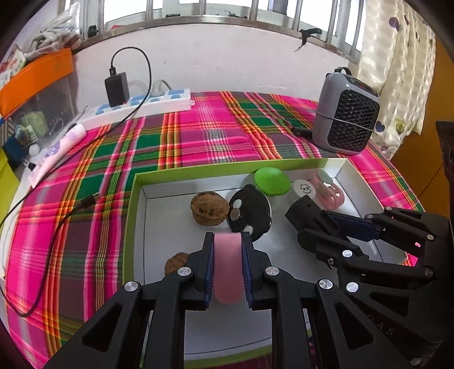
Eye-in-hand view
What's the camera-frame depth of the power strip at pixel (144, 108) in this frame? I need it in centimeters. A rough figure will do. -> 28
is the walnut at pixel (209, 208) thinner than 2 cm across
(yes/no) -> No
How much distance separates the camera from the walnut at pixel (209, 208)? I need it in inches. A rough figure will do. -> 5
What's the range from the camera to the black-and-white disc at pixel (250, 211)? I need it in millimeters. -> 137
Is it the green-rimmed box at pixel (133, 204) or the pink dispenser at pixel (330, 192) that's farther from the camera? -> pink dispenser
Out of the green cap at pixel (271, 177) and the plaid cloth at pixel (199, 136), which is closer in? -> green cap
